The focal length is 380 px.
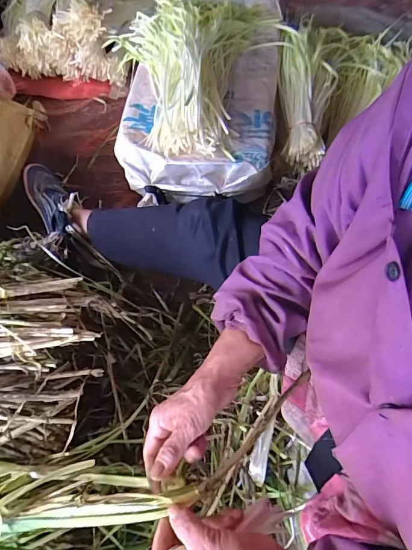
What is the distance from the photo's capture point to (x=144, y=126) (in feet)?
2.777

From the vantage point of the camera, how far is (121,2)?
1.191 metres

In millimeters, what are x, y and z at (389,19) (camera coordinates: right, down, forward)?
(626, -870, 1292)

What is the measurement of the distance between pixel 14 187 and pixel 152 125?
38.1 cm

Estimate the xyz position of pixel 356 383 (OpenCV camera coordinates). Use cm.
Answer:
(10.7, 7.7, 26.8)

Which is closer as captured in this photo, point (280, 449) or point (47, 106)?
point (280, 449)

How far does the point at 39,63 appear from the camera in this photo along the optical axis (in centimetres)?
117.6

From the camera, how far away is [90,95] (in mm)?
1158

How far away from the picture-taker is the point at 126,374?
1.970 feet

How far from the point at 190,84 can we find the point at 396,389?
0.706 m

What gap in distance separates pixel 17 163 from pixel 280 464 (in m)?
0.862

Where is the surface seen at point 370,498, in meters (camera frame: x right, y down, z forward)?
(0.131, 0.178, 0.302)

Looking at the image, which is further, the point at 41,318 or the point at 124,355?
the point at 124,355

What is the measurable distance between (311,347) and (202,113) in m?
0.583

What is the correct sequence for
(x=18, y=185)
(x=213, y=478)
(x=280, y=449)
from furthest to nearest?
(x=18, y=185)
(x=280, y=449)
(x=213, y=478)

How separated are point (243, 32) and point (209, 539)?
1.061 metres

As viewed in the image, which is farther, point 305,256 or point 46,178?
point 46,178

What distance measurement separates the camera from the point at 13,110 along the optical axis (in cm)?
88.8

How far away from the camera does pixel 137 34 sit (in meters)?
0.996

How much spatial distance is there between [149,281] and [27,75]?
905 mm

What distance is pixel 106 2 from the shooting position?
1144 millimetres

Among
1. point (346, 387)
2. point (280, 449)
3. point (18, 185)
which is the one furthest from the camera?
point (18, 185)

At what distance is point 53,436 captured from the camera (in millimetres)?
488
